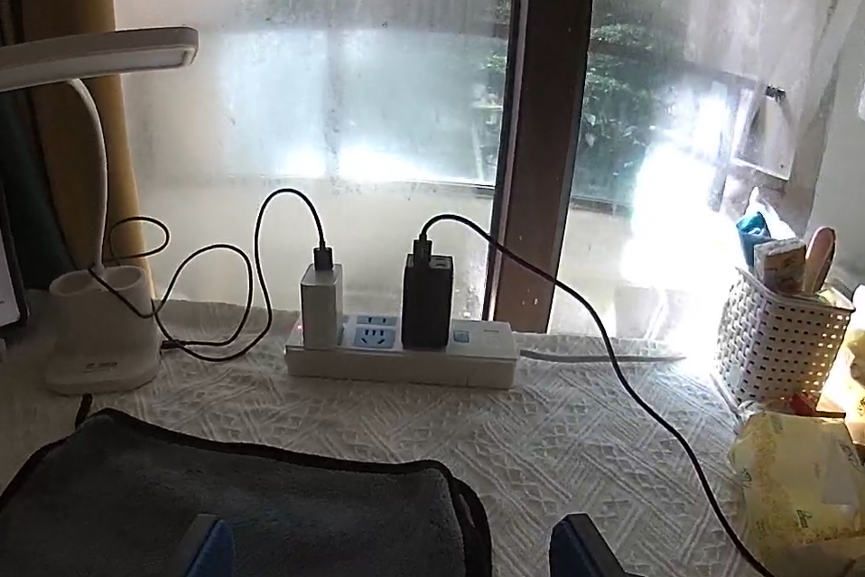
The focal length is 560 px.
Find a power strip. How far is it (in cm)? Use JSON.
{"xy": [481, 355], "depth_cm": 44.3}
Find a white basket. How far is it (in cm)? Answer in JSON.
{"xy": [777, 342], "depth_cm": 37.5}
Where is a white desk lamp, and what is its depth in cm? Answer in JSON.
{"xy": [106, 350], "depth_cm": 43.6}
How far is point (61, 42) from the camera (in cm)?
21.5
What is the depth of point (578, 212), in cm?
57.2
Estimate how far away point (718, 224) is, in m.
0.562
